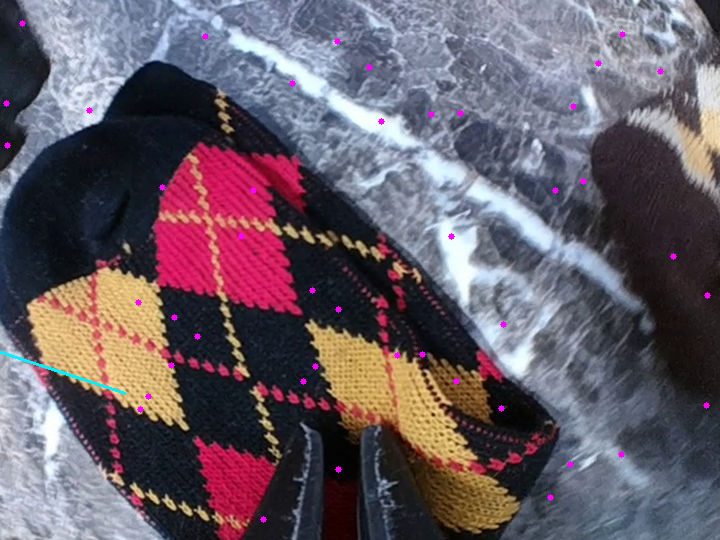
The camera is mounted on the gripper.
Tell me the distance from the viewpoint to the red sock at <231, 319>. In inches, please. 3.8in
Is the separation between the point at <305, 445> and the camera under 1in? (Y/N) N
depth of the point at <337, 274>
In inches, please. 3.8in
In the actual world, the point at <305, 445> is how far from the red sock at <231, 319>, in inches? 1.3in
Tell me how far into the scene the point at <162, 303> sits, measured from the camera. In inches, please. 3.9in
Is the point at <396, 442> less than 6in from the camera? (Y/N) Y
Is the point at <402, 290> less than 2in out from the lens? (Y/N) N
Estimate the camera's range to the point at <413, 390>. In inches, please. 3.4in
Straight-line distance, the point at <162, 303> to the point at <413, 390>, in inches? 2.3in
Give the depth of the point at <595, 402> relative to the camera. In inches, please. 3.7in
